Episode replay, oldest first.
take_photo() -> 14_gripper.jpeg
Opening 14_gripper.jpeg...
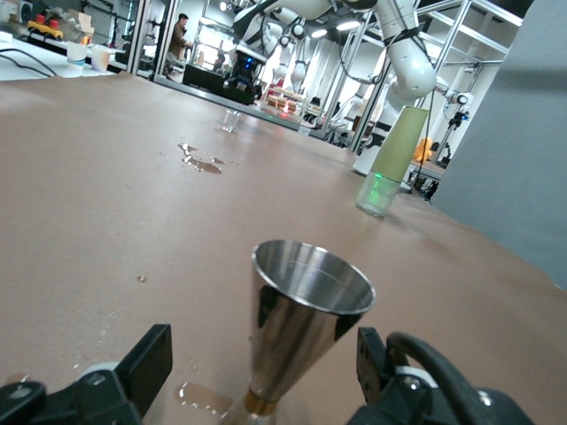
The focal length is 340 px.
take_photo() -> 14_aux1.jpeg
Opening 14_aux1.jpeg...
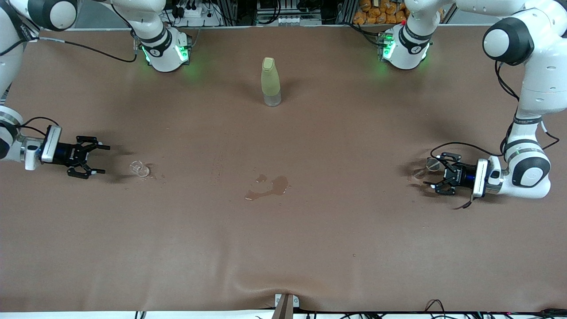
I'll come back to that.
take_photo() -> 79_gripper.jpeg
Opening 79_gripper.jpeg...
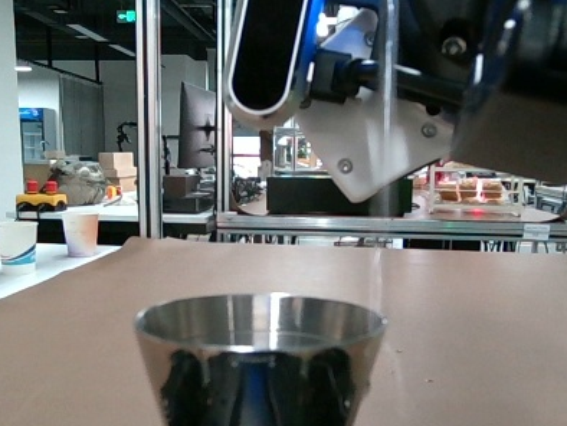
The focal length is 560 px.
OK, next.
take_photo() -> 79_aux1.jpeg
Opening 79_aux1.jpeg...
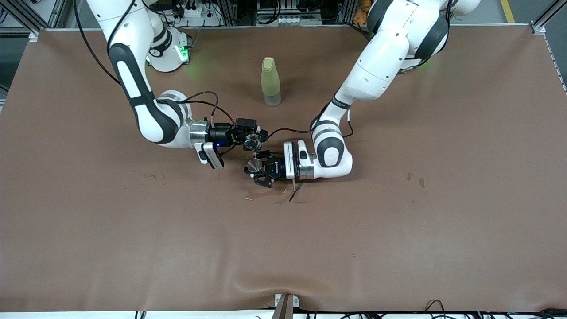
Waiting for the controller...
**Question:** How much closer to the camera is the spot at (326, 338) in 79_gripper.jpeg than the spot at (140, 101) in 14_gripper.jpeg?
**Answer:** 90.6 cm

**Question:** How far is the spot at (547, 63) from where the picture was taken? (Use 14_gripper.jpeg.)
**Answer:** around 155.2 cm

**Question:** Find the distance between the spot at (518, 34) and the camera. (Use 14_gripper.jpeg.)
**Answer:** around 175.9 cm

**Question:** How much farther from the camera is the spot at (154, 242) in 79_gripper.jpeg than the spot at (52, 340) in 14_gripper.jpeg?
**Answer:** 102.6 cm

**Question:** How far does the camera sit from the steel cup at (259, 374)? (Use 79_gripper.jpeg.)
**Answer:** around 9.2 cm

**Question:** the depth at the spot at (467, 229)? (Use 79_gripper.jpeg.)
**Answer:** around 177.0 cm

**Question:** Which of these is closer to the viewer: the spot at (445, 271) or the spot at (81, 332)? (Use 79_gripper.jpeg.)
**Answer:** the spot at (81, 332)

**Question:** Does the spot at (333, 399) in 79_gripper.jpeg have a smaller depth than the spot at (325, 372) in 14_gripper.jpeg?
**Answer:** yes

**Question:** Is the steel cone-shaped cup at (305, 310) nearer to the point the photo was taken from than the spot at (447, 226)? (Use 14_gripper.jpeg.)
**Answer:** yes

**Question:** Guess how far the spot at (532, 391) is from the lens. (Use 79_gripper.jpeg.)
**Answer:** around 46.3 cm

